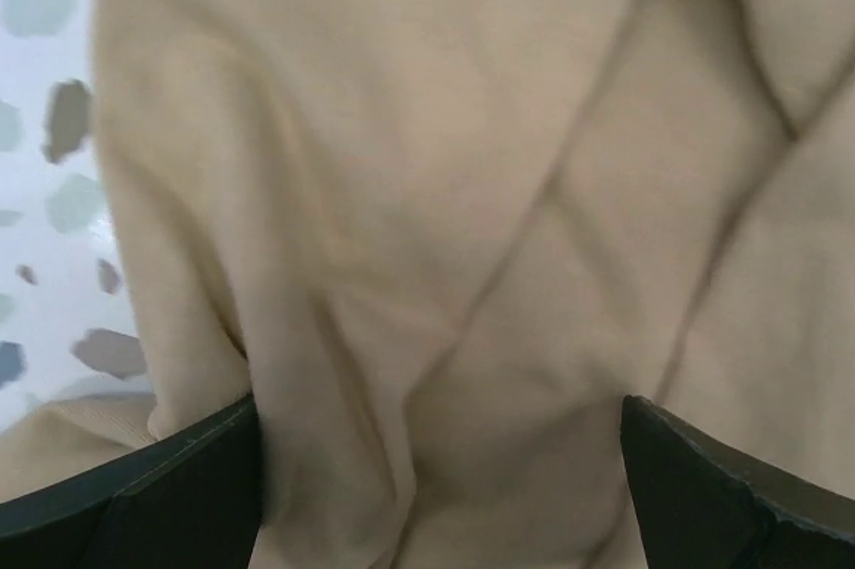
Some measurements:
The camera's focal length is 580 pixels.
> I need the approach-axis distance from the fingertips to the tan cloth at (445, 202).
30 millimeters
